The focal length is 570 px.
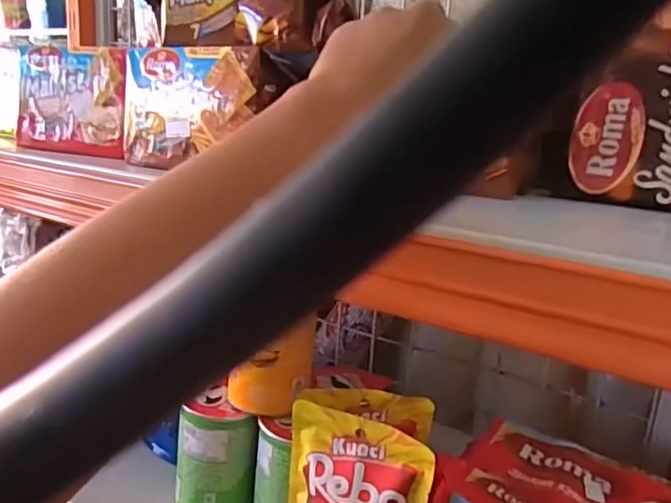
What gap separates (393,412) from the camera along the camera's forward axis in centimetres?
41.4

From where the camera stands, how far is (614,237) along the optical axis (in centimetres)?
33.8

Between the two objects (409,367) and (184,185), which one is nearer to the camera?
(184,185)

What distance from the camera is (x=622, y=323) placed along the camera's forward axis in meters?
0.200

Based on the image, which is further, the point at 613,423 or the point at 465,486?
the point at 613,423

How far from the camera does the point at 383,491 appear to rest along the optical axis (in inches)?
14.35

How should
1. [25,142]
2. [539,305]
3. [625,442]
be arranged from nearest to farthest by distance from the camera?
[539,305] < [25,142] < [625,442]

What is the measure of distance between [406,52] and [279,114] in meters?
0.064

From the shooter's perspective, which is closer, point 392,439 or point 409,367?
point 392,439

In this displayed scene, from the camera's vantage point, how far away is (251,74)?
325 mm

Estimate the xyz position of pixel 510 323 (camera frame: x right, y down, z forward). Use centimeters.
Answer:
(6.4, 2.7, 21.7)

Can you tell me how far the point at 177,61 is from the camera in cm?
35.1

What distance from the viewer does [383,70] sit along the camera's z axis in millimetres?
241

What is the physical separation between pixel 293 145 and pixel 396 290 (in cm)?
7.2

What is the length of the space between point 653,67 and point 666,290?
7.82 inches

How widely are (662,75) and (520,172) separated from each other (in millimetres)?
95

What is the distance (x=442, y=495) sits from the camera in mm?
377

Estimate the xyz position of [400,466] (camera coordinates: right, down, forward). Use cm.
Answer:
(3.9, 13.3, 36.2)

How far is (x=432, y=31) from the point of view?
0.257m

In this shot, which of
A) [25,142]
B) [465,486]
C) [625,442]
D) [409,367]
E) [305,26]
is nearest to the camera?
[305,26]

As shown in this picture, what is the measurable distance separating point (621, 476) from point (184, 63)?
16.46 inches

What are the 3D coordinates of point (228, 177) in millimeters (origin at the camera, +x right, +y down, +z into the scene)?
(-43, -30, 227)

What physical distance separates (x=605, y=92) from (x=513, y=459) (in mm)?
270
